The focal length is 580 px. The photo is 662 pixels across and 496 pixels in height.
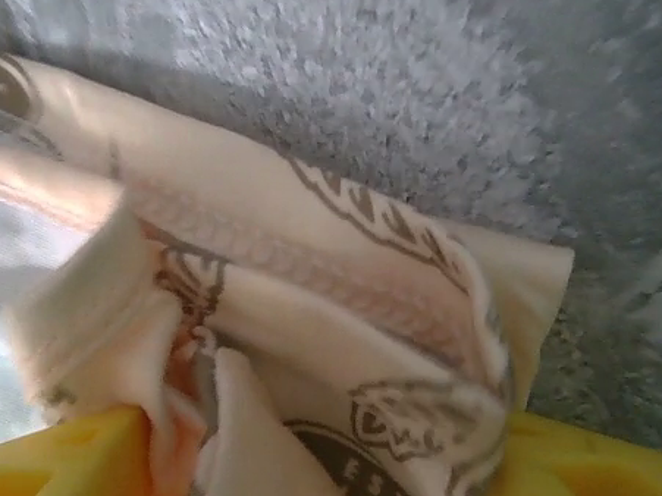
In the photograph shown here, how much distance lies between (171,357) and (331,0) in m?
0.06

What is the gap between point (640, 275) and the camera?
0.08m

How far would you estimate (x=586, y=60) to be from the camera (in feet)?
0.24

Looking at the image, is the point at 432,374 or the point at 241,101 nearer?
the point at 432,374

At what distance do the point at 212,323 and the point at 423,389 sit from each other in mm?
33

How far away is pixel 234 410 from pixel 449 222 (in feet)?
0.14

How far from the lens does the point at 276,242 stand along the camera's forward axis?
86mm

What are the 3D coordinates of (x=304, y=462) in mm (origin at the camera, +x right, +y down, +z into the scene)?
(-4, 28, 76)

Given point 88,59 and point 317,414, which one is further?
point 88,59

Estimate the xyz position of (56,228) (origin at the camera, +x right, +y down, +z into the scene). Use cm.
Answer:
(-5.0, -0.4, 10.0)

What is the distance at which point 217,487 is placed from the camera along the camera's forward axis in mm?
66

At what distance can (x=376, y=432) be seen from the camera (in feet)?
0.25

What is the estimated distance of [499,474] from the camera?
75mm

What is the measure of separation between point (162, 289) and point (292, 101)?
37 mm

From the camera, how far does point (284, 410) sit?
84 mm

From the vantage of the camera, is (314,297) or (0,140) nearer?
(314,297)

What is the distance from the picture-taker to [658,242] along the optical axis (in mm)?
75

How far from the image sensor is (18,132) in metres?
0.11

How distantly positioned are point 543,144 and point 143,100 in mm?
68

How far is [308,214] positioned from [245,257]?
12mm

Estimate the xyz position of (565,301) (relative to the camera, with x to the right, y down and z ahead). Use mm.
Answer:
(33, 8, 84)
